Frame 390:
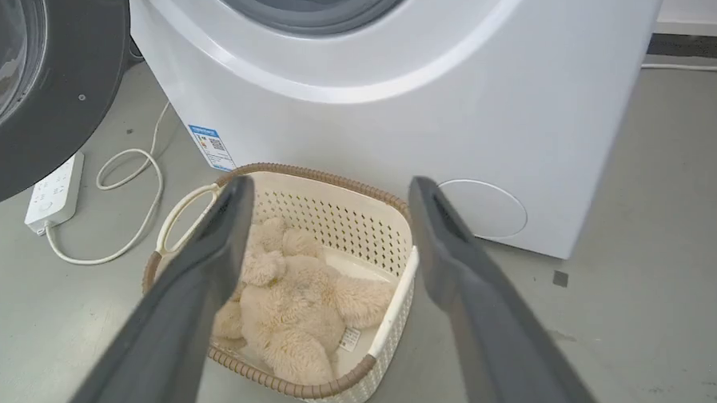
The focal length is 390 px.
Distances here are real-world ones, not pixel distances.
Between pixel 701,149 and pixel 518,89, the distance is 0.471 m.
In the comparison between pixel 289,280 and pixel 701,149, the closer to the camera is pixel 289,280.
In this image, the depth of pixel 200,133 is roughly 0.654 m.
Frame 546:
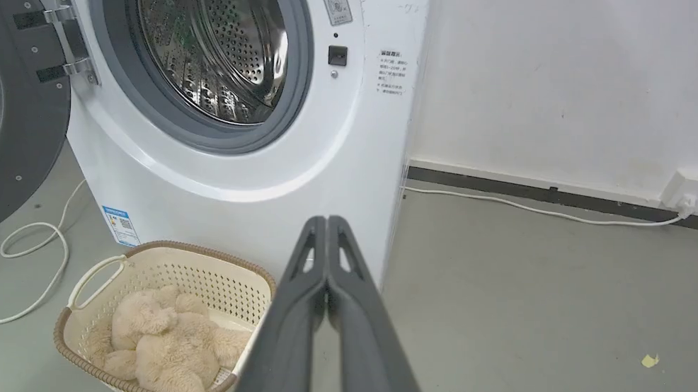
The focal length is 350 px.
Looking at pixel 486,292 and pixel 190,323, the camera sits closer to pixel 190,323.
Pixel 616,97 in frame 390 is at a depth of 0.330 m.
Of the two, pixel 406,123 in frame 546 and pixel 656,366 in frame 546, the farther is pixel 656,366 in frame 546.
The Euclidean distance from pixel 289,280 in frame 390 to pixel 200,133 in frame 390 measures 0.346 m.
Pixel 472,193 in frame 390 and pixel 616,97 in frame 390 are 0.191 m apart.
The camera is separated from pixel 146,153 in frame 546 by 0.586 m.
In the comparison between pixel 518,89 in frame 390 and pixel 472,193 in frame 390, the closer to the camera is pixel 518,89 in frame 390.
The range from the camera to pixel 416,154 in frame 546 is 1.048 m.
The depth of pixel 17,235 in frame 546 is 0.803 m.
